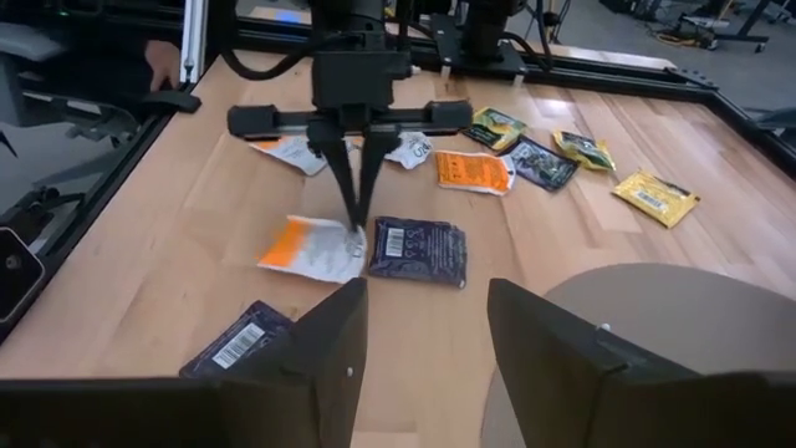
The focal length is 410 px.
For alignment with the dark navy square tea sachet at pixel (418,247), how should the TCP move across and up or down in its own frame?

right: 0.8 cm and down: 7.3 cm

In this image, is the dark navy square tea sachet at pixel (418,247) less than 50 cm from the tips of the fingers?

yes

